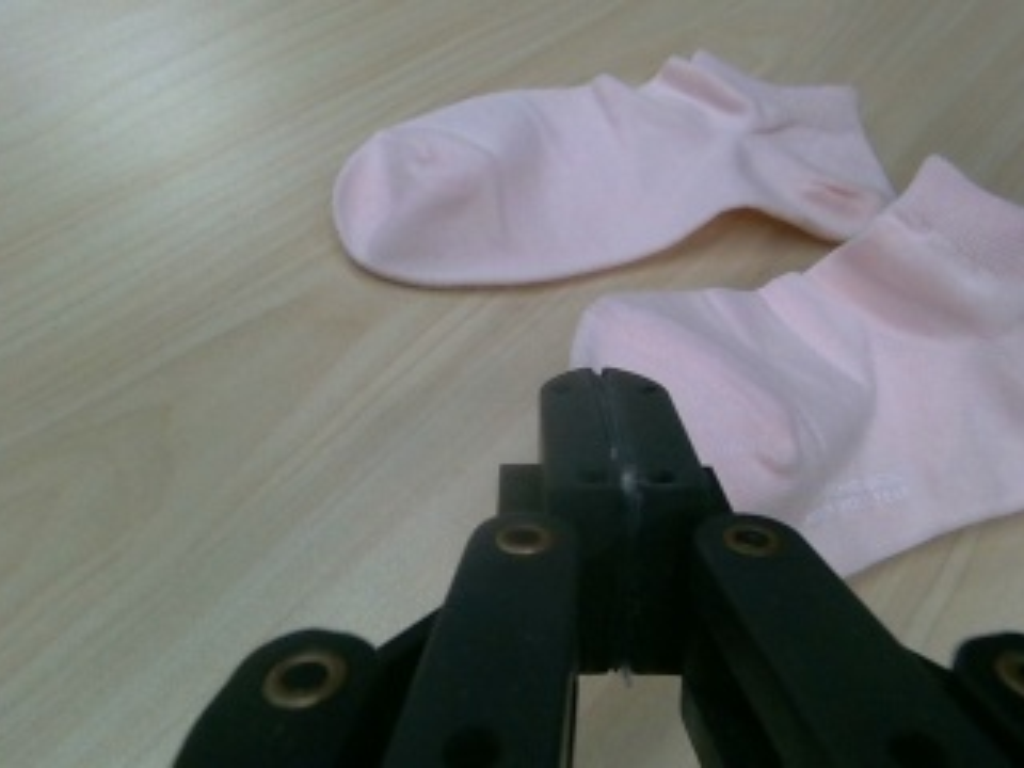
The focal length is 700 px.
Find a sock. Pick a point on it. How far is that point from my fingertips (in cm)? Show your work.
Where the fingertips would meet: pixel (590, 430), depth ≈ 11.4 cm
Sock: pixel (923, 392), depth ≈ 18.3 cm
Ahead = object depth - fingertip depth = 18.3 - 11.4 = 6.9 cm
Right of the fingertips ≈ 9.4 cm
Down from the fingertips ≈ -0.5 cm
Straight-line distance = sqrt(ahead^2 + right^2 + down^2) = sqrt(6.9^2 + 9.4^2 + (-0.5)^2) = 11.7 cm
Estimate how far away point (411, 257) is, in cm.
20.1
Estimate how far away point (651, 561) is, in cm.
8.1
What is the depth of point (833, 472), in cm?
16.8
